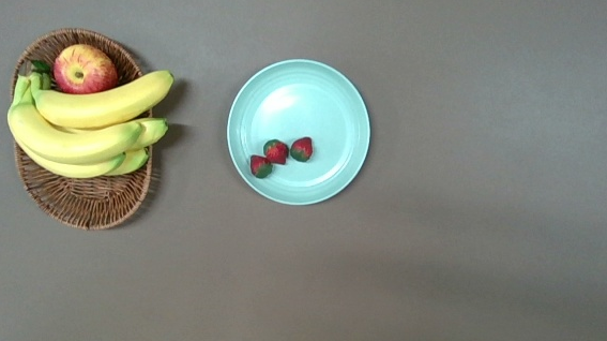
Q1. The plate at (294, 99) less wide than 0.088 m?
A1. No

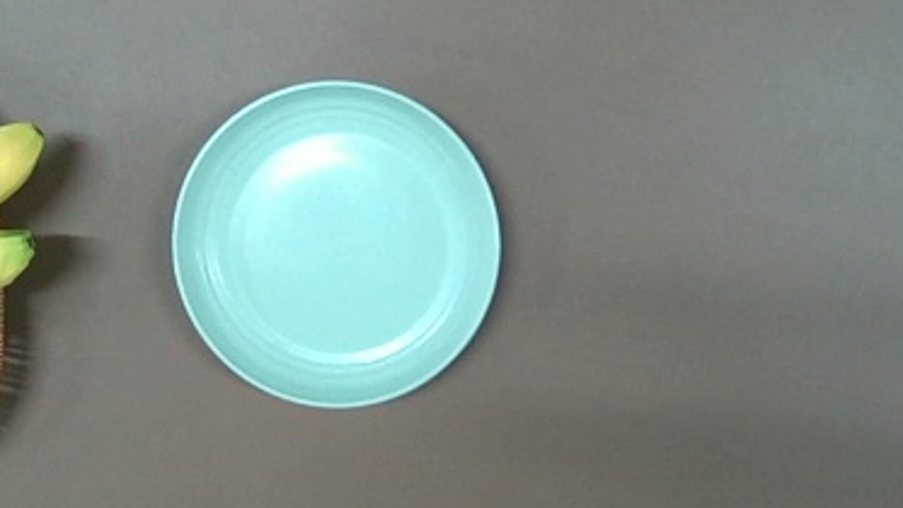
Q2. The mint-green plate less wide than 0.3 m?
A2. Yes

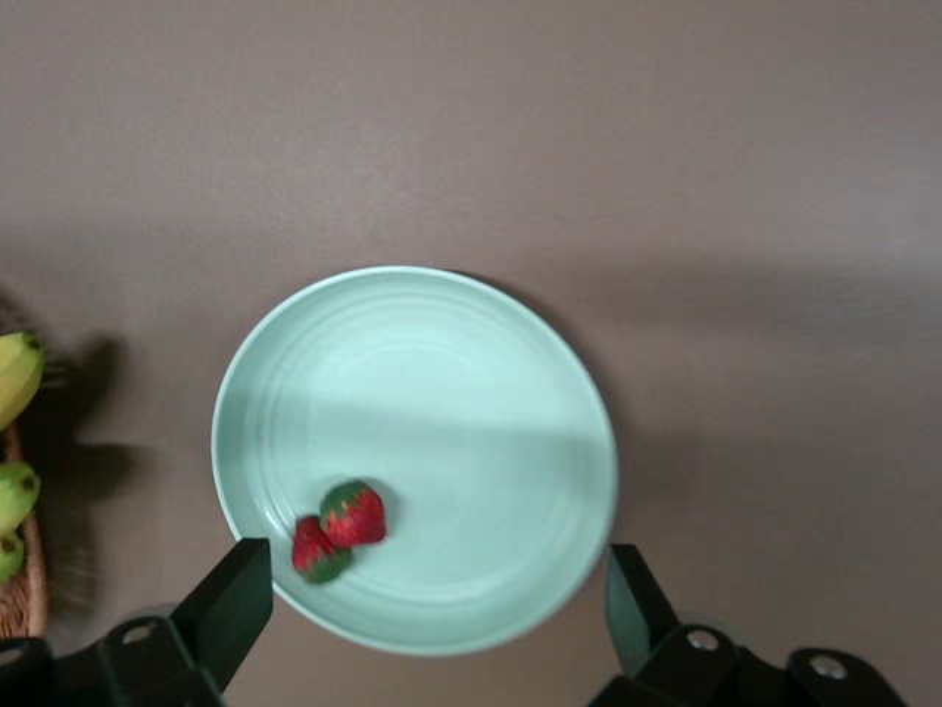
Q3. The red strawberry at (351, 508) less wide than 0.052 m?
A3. Yes

